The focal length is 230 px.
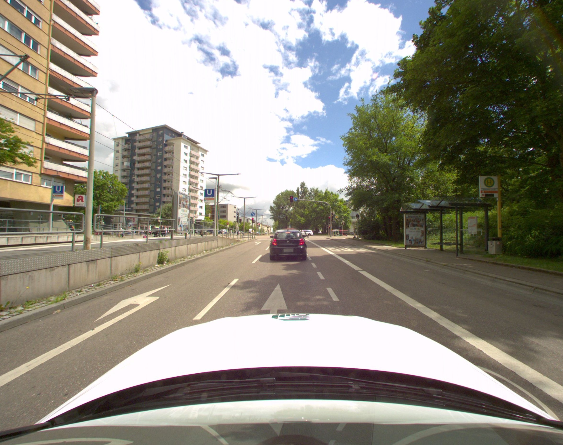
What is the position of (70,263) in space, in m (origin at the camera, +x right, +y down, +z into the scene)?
(-4.70, 0.91, 5.29)

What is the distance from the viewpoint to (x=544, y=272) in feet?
20.7

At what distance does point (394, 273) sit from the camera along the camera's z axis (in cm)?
734

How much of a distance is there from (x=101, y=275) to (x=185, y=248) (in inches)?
193

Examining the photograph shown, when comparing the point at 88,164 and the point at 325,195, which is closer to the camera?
the point at 88,164

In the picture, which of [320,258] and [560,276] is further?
[320,258]

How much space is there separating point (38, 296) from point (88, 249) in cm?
146

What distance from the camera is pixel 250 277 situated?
703 cm

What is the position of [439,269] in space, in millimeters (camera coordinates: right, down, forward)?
(5500, 1617, 7882)

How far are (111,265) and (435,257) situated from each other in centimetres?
1180

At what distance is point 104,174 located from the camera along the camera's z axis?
39552mm

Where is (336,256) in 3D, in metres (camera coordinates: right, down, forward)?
(2.80, 1.70, 11.63)

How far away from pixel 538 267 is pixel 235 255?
38.3ft

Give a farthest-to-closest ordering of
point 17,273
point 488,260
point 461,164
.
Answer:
point 461,164 > point 488,260 > point 17,273

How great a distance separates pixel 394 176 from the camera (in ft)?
66.1

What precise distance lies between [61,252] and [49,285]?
77 centimetres

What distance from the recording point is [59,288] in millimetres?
5050

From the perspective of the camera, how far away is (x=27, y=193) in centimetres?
2457

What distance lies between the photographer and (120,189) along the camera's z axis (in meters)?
39.3

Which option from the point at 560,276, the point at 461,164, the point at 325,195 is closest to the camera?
the point at 560,276

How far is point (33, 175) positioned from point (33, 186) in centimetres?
124

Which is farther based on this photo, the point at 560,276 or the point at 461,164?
the point at 461,164

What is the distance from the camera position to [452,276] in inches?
266
